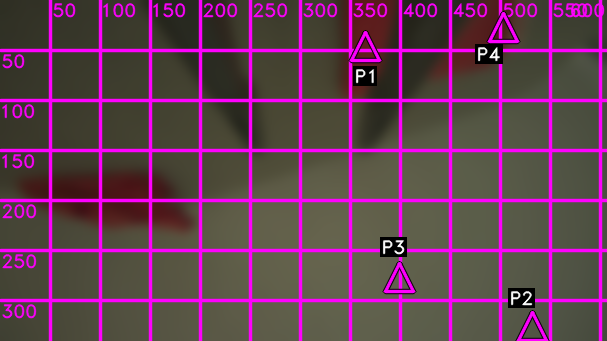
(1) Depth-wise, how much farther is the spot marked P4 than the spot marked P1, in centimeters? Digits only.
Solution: 4
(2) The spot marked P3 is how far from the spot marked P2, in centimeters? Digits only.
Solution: 33
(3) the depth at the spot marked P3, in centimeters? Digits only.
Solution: 56
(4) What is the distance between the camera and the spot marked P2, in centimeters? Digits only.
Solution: 52
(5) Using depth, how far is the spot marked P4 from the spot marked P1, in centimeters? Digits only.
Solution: 18
